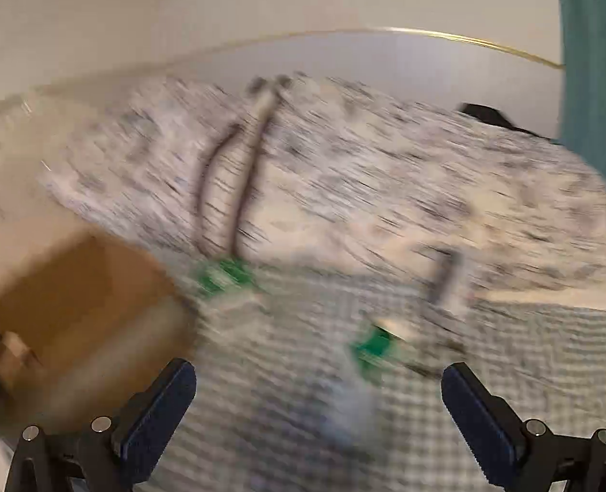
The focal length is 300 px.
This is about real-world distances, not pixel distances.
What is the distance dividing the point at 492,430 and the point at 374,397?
0.26 metres

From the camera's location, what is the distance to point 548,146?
1.793 feet

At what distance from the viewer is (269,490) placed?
7.95 inches

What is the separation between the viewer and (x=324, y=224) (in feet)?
1.57

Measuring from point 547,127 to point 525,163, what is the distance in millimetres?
640

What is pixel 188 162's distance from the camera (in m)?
0.56

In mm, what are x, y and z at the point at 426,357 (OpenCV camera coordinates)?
(159, 141, 337)

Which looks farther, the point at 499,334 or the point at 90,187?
the point at 90,187

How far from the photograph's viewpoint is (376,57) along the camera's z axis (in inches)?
39.24

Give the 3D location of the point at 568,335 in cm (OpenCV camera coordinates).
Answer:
(41.3, 12.7, 30.6)

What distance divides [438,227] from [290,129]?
0.35 meters

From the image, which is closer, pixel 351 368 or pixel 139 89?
pixel 351 368

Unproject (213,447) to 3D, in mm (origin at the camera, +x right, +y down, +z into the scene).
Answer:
(-96, 202, 242)

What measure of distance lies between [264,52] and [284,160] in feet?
3.16

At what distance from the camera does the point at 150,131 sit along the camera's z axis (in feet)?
2.36

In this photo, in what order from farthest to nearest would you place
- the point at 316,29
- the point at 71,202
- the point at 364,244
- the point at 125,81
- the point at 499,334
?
1. the point at 125,81
2. the point at 316,29
3. the point at 71,202
4. the point at 364,244
5. the point at 499,334

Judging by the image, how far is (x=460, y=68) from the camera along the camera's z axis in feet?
2.90

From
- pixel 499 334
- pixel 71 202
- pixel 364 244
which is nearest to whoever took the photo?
pixel 499 334

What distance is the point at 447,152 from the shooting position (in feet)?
1.74

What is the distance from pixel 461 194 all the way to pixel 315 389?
0.40 m

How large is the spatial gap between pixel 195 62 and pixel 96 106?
21.79 inches

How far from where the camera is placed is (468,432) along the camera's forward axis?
7.2cm
